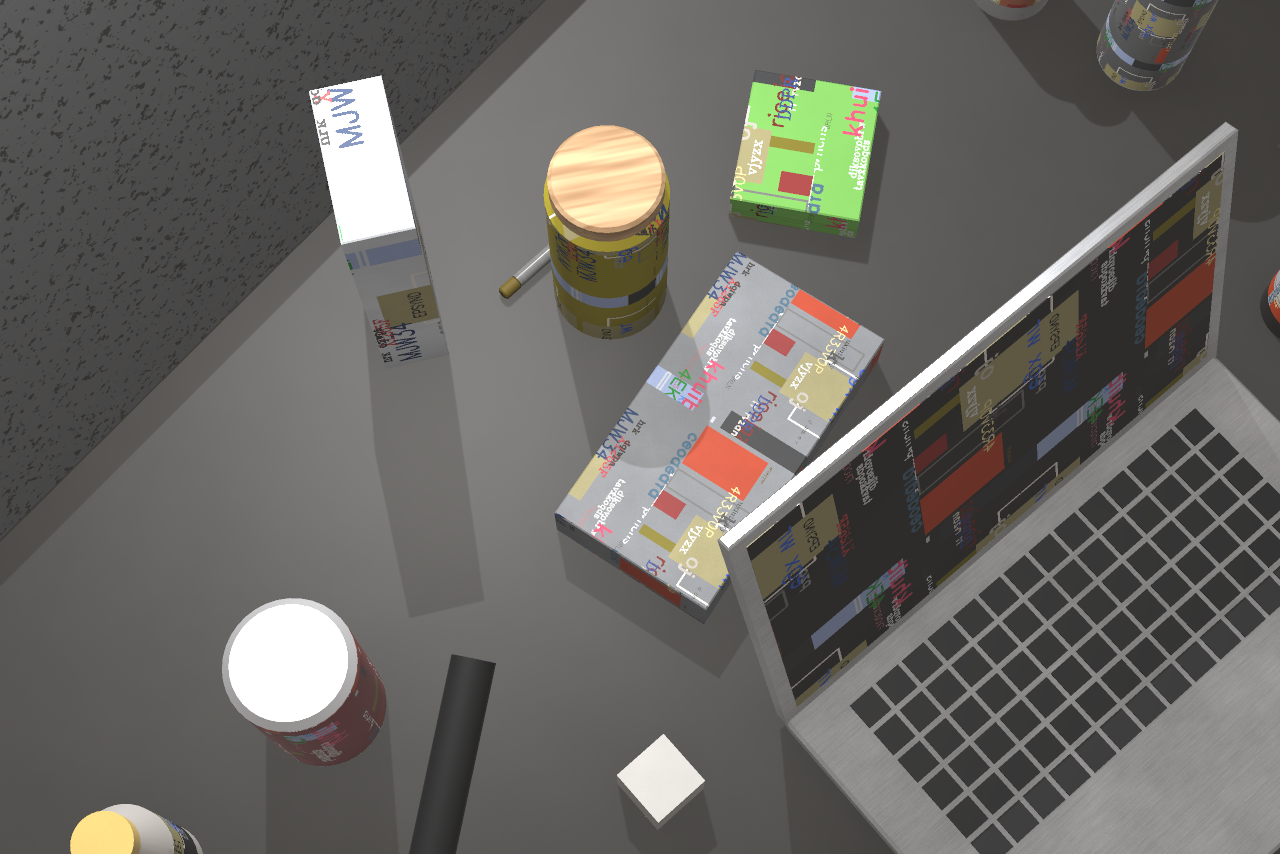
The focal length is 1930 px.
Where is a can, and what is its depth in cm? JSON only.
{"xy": [304, 682], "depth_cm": 93.3}
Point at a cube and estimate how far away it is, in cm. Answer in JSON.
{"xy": [660, 781], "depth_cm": 100.7}
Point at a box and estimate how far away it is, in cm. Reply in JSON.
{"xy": [805, 153], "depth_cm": 112.9}
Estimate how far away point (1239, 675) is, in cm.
104.6
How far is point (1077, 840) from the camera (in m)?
1.018
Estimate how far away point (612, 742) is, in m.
1.046
